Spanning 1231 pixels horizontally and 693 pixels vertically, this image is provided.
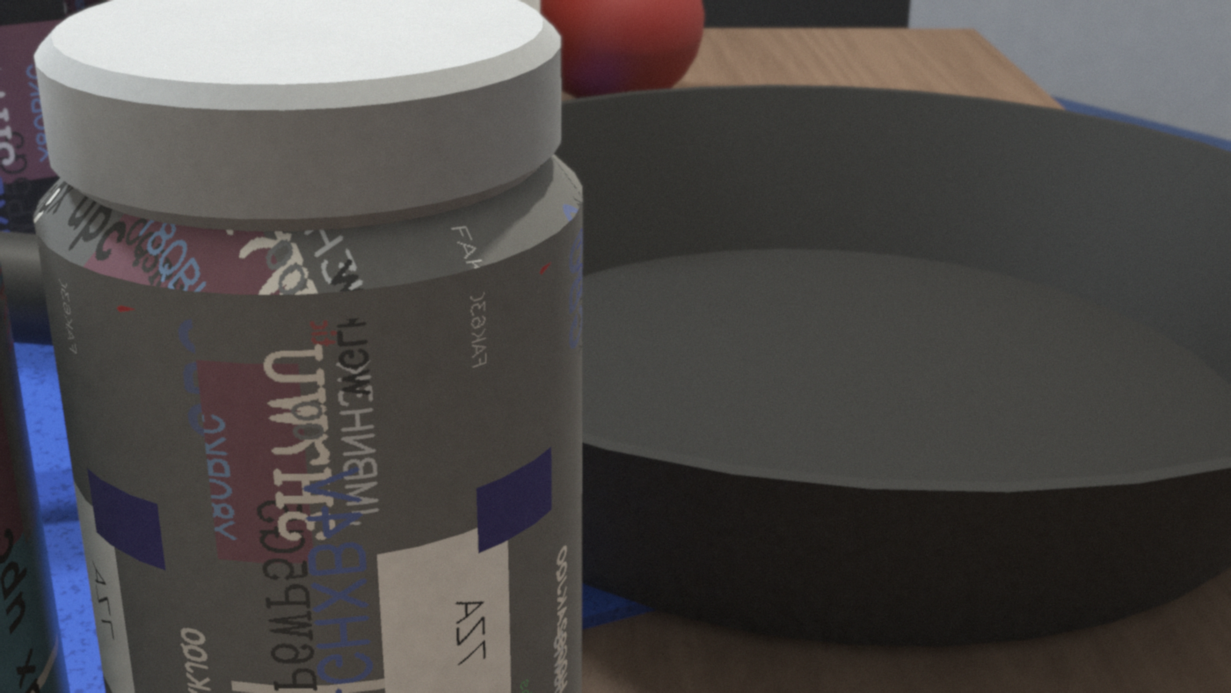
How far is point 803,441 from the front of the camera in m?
0.338

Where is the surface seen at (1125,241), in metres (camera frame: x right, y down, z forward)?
(0.134, -0.028, 0.410)

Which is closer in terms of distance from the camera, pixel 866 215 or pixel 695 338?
pixel 695 338

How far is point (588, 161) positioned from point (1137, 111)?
375.1 cm

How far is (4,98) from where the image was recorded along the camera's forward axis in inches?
14.71

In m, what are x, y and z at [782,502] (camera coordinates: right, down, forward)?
(0.026, 0.024, 0.243)

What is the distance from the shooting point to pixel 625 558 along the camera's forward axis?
27.5cm

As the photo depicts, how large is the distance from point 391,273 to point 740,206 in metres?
0.297

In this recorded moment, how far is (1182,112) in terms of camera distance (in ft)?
12.495

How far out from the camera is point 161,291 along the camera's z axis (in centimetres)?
15.5

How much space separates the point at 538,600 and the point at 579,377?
0.027 m

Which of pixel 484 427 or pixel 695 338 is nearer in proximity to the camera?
pixel 484 427

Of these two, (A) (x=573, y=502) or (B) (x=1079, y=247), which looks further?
(B) (x=1079, y=247)

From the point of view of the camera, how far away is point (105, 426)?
16.7cm

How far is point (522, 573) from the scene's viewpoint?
0.181m

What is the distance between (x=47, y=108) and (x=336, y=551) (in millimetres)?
55

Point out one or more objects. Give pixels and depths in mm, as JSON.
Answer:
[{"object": "pan", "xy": [888, 361], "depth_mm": 376}]

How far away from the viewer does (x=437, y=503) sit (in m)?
0.168
